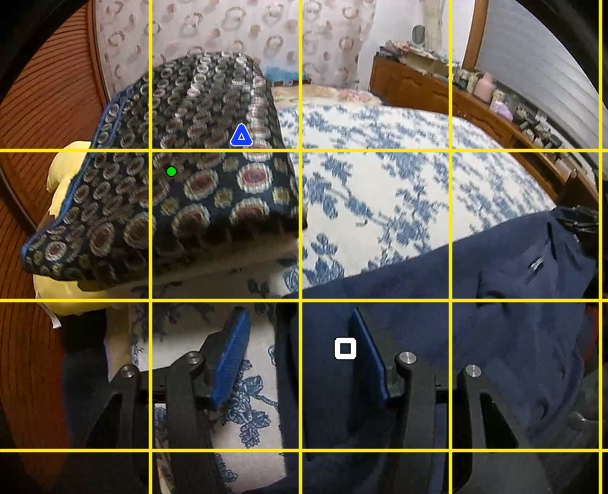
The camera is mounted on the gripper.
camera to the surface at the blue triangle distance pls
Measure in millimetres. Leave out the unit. 128
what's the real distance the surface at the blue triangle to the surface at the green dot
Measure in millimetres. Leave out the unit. 48
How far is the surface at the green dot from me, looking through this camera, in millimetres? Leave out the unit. 116
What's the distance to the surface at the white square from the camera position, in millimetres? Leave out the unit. 108
